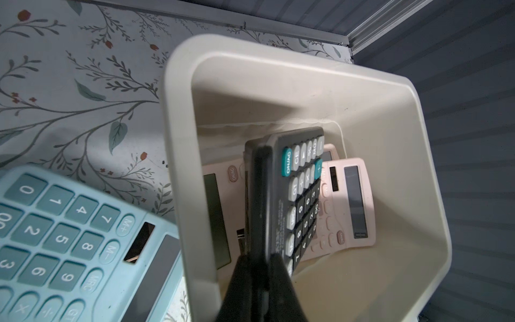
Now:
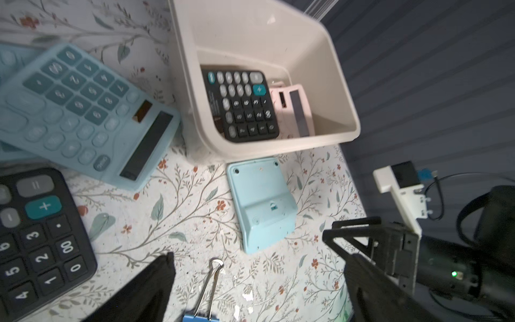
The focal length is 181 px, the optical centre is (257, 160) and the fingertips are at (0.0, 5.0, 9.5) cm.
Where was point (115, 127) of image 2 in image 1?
[96, 284]
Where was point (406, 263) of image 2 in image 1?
out of view
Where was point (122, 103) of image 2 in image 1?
[108, 241]
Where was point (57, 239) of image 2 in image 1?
out of view
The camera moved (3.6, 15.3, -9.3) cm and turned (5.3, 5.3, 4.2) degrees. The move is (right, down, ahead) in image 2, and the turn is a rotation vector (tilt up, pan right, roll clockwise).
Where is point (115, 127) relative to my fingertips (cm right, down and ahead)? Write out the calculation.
Match in image 1: (96, 284)
Lens distortion: small
Without the rotation = (96, 284) rotated by (-5.3, -5.3, -4.2) degrees = (60, 339)
Parallax in y = 339 - 127 = 212 px
Pixels from centre = 339 - 160 = 179 px
Depth = (focal length × move down - pixels from centre × move ahead) / parallax = (181 × 15.3 - 179 × (-9.3)) / 212 = (2769.3 - (-1664.7)) / 212 = 4434 / 212 = 20.9 cm
Right of the camera ≈ -16.4 cm
Down from the camera ≈ -3.6 cm
Offset = (right, down, depth) - fingertips = (-16.4, -3.6, 20.9) - (0.0, 5.0, 9.5) = (-16.4, -8.6, 11.4) cm
Between the fingers? no
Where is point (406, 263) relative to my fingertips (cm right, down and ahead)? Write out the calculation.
Match in image 1: out of view, so can't triangulate
Depth ≈ 19.3 cm
Right of the camera ≈ 16.0 cm
Down from the camera ≈ 10.3 cm
Offset = (right, down, depth) - fingertips = (16.0, 10.3, 19.3) - (0.0, 5.0, 9.5) = (16.0, 5.3, 9.8) cm
Between the fingers? no
